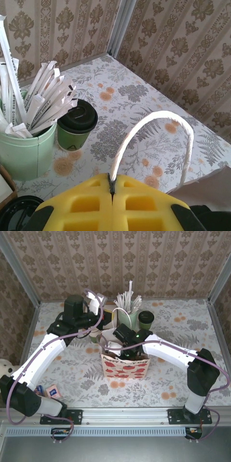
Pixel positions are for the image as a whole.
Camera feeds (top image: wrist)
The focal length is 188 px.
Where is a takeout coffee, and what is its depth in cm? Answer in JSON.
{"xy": [77, 126], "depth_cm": 36.8}
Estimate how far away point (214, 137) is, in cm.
64.7
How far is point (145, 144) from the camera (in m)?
0.54
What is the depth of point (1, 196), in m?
0.32
